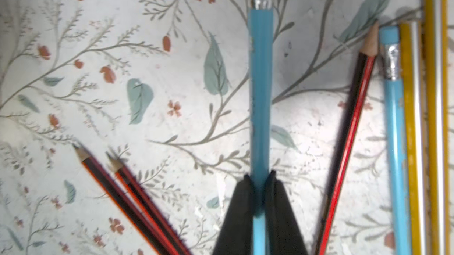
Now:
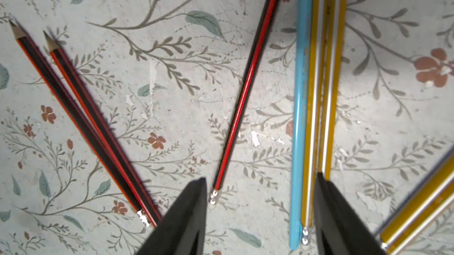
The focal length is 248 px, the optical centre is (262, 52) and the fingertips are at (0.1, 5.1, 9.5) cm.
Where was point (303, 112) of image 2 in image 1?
[406, 226]
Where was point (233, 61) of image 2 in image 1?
[310, 172]
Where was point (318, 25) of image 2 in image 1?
[416, 133]
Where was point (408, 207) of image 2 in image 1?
out of view
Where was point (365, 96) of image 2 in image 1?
out of view
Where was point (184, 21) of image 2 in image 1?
[251, 134]
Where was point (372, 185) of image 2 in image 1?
out of view
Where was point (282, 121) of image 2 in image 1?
[379, 232]
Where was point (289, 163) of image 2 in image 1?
out of view
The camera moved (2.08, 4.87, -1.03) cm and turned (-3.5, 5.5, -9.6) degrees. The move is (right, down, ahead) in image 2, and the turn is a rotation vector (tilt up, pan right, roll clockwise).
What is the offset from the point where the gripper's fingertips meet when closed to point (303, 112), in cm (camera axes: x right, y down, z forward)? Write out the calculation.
Match in image 1: (406, 226)
Lens distortion: small
With the camera's turn undone = (406, 226) rotated by (3.5, -5.5, 9.6) degrees = (344, 215)
Shift in y = 215 - 112 = 103 px
Pixels from centre = 215 - 52 = 163 px
Depth = (focal length * move down - pixels from centre * move ahead) / shift = (248 * 4.87 - 163 * (-1.03)) / 103 = (1207.76 - (-167.89)) / 103 = 1375.65 / 103 = 13.4 cm
Right of the camera ~ 2.2 cm
Down from the camera ~ 3.0 cm
From the fingertips = (right, down, depth) - fingertips = (2.2, 3.0, 13.4) - (0.1, 5.1, 9.5) = (2.1, -2.1, 3.9) cm
Would the fingertips close on that exact spot? no
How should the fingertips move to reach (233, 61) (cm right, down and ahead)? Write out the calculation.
Match in image 1: (310, 172)
Lens distortion: small
With the camera's turn undone = (310, 172) rotated by (3.5, -5.5, 9.6) degrees = (266, 157)
Shift in y = 157 - 61 = 96 px
Pixels from centre = 157 - 52 = 105 px
Depth = (focal length * move down - pixels from centre * move ahead) / shift = (248 * 4.87 - 105 * (-1.03)) / 96 = (1207.76 - (-108.15)) / 96 = 1315.91 / 96 = 13.7 cm
Right of the camera = (x - centre x) * depth / focal length = (233 - 262) * 13.7 / 248 = -1.6 cm
Down from the camera = (y - centre y) * depth / focal length = (61 - 52) * 13.7 / 248 = 0.5 cm
From the fingertips = (right, down, depth) - fingertips = (-1.6, 0.5, 13.7) - (0.1, 5.1, 9.5) = (-1.7, -4.6, 4.2) cm
Would the fingertips close on that exact spot? no
